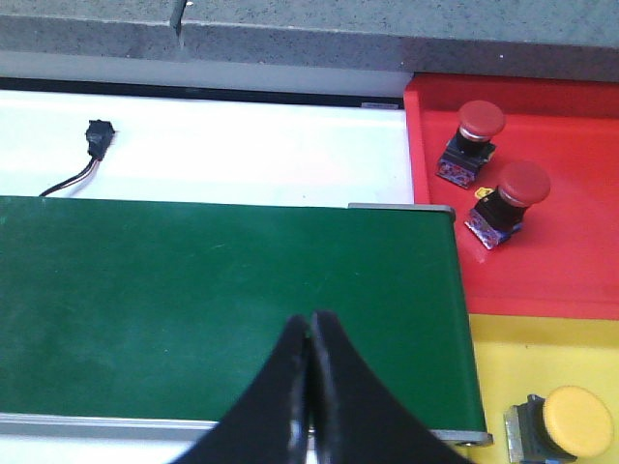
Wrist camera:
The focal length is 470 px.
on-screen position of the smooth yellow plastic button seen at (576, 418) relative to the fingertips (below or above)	Below.
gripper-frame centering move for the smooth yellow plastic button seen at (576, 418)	15 cm right and 12 cm down.
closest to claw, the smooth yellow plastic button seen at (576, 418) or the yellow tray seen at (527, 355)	The smooth yellow plastic button.
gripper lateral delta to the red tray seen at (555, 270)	20 cm right.
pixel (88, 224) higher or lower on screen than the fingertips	Higher.
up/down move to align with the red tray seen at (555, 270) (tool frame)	11 cm down.
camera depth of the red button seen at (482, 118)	38 cm.
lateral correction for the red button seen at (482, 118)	Right.
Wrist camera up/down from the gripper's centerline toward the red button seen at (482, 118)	Up.
